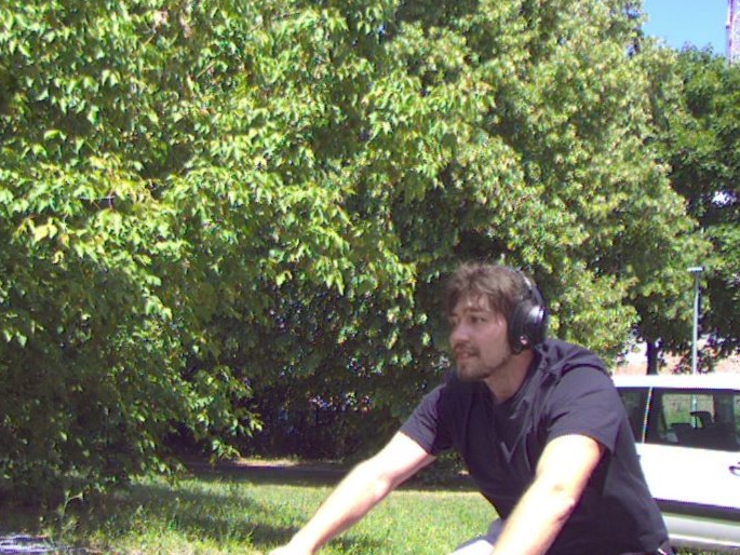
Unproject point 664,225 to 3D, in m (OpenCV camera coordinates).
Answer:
(6.38, -1.02, 26.36)

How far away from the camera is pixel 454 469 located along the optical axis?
296cm

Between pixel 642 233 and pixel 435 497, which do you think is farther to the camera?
pixel 642 233

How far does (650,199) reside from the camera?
26310mm

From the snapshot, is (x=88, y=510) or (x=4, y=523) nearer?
(x=4, y=523)

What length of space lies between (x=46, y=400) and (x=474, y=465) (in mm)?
5189

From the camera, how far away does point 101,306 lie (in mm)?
6282

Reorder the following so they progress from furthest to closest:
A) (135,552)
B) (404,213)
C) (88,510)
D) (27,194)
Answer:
(404,213)
(88,510)
(135,552)
(27,194)

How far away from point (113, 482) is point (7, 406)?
3521 mm

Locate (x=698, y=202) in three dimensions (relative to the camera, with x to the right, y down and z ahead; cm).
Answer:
(783, -165, 2936)

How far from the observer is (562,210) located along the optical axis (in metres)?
19.2

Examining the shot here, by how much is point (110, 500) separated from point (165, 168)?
262 centimetres

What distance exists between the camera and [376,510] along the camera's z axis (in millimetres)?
2679

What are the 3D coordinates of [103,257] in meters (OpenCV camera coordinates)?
(-1.56, -0.13, 6.13)

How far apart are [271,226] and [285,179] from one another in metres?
0.48

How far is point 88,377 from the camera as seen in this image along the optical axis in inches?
295

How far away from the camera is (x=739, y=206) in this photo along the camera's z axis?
28.9 meters

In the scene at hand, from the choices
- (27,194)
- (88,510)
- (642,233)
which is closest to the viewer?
(27,194)

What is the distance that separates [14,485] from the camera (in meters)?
6.90

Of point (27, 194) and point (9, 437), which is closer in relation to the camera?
point (27, 194)

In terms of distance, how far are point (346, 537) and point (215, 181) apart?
11.4 feet

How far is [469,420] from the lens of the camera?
296cm

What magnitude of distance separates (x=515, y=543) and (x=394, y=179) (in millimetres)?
4066
